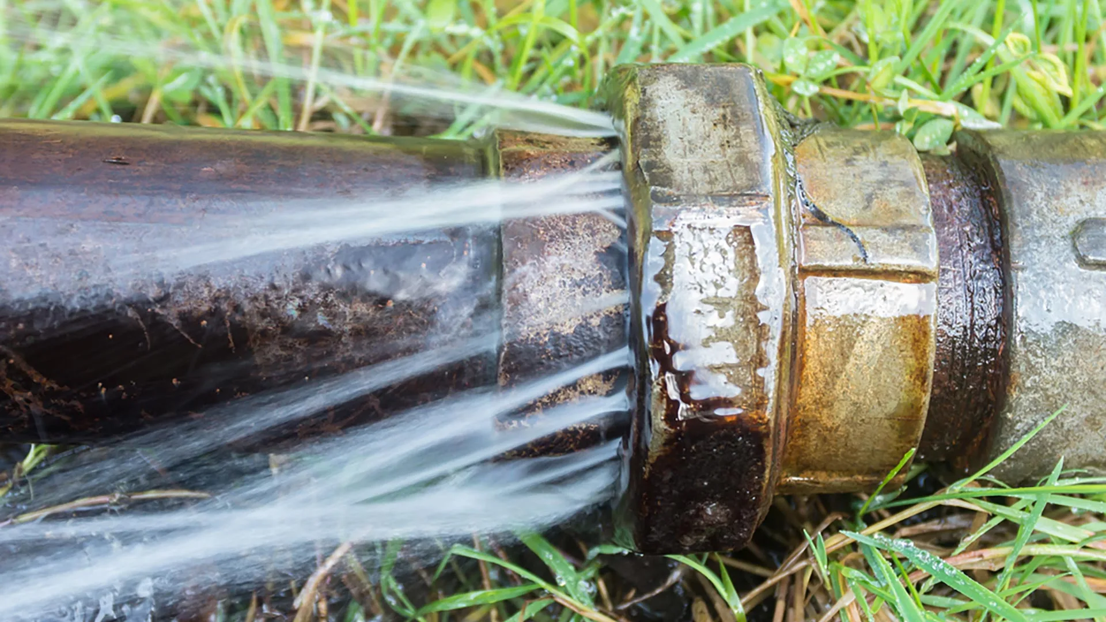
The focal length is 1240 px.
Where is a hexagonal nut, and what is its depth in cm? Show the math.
Position in the image: (705, 303)
Edges: (705, 68), (705, 549)
Size in pixels = 549 - 68 = 481 px
Actual size ≈ 7.5 cm
Depth = focal length · actual size / size in pixels = 1240 · 7.5 / 481 = 19.3 cm
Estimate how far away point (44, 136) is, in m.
0.197
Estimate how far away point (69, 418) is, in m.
0.200
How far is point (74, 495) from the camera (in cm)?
25.2
